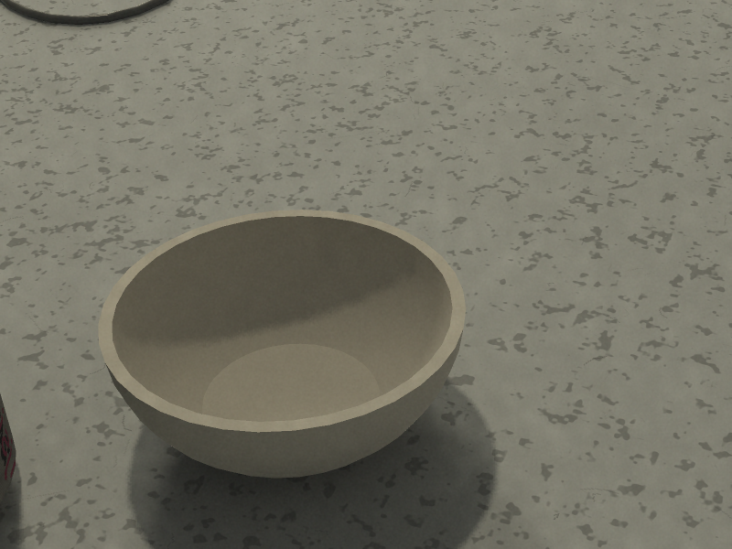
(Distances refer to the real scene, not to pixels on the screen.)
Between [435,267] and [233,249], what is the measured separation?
0.05m

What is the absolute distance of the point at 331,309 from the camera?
0.960ft

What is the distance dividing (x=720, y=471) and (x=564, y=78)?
20.2 cm

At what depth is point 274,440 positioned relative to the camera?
0.743 feet

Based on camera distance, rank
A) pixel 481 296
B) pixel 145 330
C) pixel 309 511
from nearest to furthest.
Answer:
1. pixel 309 511
2. pixel 145 330
3. pixel 481 296

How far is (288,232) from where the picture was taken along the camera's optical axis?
291 mm

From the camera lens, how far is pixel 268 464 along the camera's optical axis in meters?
0.23

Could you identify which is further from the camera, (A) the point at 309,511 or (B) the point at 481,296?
(B) the point at 481,296

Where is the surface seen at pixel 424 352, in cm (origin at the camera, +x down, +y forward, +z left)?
(1.8, 27.1, -1.4)

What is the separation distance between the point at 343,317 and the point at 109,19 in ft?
0.79

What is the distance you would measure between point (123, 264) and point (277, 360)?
70mm

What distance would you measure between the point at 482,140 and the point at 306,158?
2.33 inches

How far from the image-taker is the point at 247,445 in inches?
8.97

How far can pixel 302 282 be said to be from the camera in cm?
29.4

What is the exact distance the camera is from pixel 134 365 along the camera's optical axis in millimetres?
263

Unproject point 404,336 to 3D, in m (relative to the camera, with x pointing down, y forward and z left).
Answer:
(0.015, 0.280, -0.009)

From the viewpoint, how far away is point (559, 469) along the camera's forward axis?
258 millimetres

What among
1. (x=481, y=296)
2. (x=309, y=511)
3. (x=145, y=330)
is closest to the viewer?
(x=309, y=511)

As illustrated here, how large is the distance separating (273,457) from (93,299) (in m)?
0.11

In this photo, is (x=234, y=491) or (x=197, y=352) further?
(x=197, y=352)

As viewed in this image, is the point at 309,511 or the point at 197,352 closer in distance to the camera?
the point at 309,511

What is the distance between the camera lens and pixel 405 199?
35.5cm

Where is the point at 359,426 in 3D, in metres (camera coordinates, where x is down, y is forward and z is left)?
(0.031, 0.230, 0.001)
